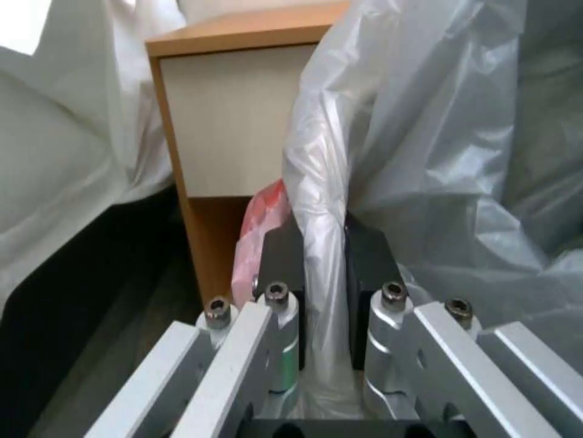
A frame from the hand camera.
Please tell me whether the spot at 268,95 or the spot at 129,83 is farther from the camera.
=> the spot at 129,83
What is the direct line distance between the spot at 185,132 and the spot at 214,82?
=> 6.9cm
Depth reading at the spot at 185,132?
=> 39.5cm
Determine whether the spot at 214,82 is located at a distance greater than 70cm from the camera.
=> no
